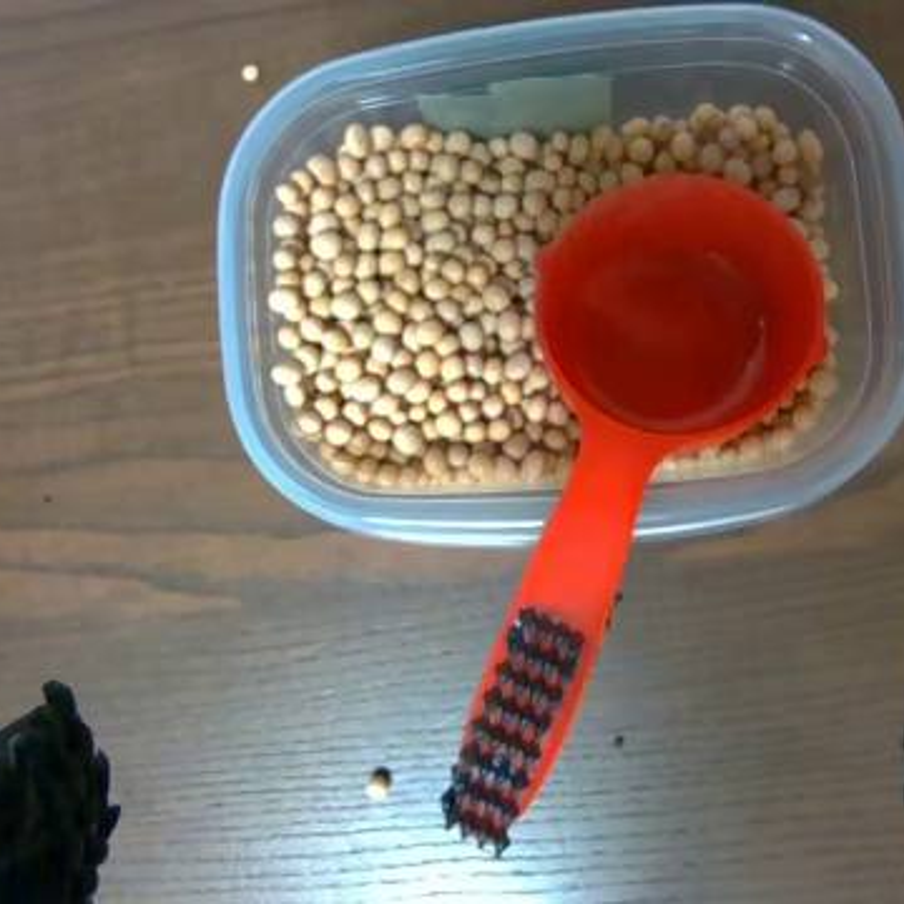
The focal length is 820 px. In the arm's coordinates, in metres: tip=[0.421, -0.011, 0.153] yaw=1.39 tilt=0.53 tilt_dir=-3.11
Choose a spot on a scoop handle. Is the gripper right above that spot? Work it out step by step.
Scoop handle: at (546, 639)
Going straight down, the gripper lands at: (520, 643)
Error right in the image ≈ 0.005 m
Error up in the image ≈ 0.001 m
Image right, in the arm's axes = (cos(yaw), sin(yaw)) = (cos(1.39), sin(1.39)) = (0.180, 0.984)
Image up, in the arm's axes = (-sin(yaw), cos(yaw)) = (-0.984, 0.180)
Move = error right * image right + error up * image up = 0.005 * (0.180, 0.984) + 0.001 * (-0.984, 0.180) = (0.000, 0.005) m
Target = tip + move = (0.421, -0.011) + (0.000, 0.005) = (0.421, -0.006) m
Length of the move = sqrt(0.000^2 + 0.005^2) = 0.005 m
Lined up (within 0.02 m)? 0.005 < 0.02, so yes
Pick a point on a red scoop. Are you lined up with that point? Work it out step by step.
Red scoop: at (646, 377)
Going straight down, the gripper lands at: (520, 643)
Error right in the image ≈ 0.029 m
Error up in the image ≈ 0.059 m
Image right, in the arm's axes = (cos(yaw), sin(yaw)) = (cos(1.39), sin(1.39)) = (0.180, 0.984)
Image up, in the arm's axes = (-sin(yaw), cos(yaw)) = (-0.984, 0.180)
Move = error right * image right + error up * image up = 0.029 * (0.180, 0.984) + 0.059 * (-0.984, 0.180) = (-0.053, 0.039) m
Target = tip + move = (0.421, -0.011) + (-0.053, 0.039) = (0.368, 0.028) m
Length of the move = sqrt((-0.053)^2 + 0.039^2) = 0.066 m
Lined up (within 0.02 m)? 0.066 >= 0.02, so no
